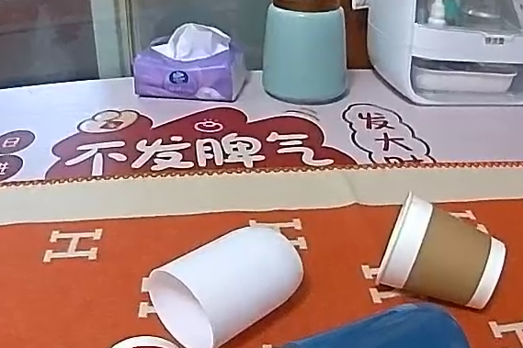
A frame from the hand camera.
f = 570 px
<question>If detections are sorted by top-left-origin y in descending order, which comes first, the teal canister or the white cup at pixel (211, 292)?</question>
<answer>the white cup</answer>
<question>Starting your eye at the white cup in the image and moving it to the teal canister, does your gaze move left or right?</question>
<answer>right</answer>
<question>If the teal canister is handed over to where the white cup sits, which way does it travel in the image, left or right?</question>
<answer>left</answer>
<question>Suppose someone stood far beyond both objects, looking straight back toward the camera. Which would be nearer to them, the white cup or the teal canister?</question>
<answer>the teal canister</answer>
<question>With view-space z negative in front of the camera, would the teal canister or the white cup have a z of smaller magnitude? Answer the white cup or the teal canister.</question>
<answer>the white cup</answer>
